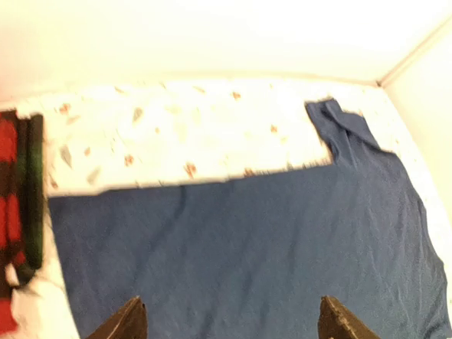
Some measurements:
- remaining fingertip advance to the navy garment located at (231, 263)? Roughly is fine.
- 15 cm
